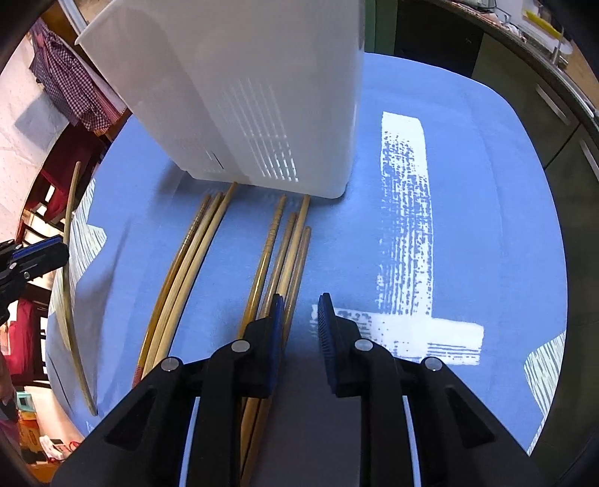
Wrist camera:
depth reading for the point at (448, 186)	15 centimetres
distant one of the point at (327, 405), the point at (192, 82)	the point at (327, 405)
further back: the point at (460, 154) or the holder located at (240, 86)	the point at (460, 154)
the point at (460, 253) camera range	13 centimetres
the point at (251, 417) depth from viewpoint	11 centimetres
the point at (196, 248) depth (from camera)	16 centimetres
